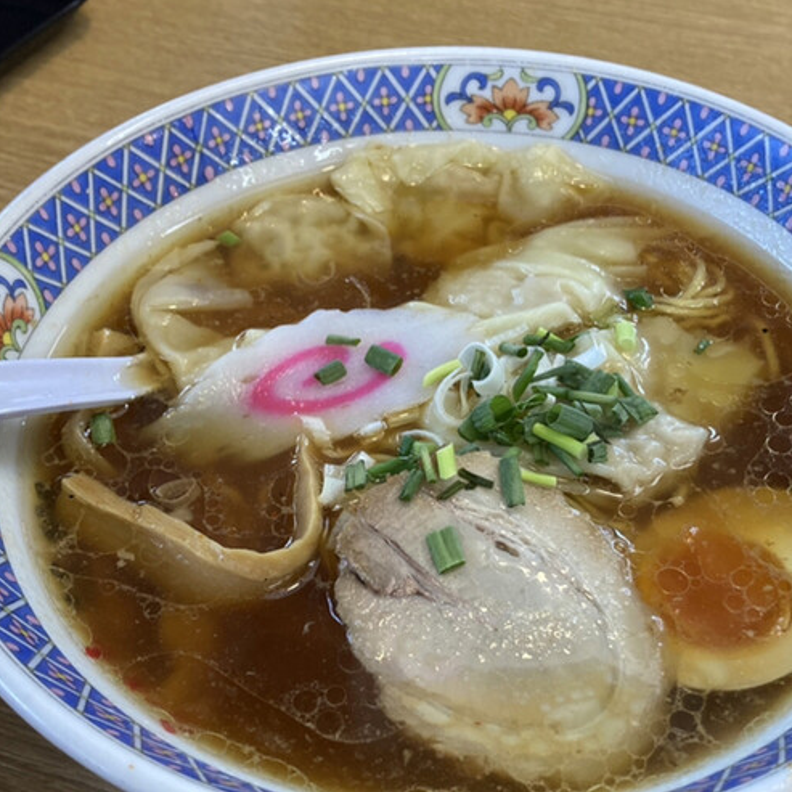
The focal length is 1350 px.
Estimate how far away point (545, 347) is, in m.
0.304
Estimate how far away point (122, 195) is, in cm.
31.4
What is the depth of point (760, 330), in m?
0.316
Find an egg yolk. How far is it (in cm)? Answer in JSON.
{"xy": [718, 590], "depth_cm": 26.9}
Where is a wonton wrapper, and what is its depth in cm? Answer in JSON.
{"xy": [463, 193], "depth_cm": 34.5}
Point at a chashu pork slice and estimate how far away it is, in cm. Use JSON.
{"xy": [505, 633], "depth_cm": 25.1}
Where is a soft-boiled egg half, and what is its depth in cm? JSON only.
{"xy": [743, 585], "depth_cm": 26.9}
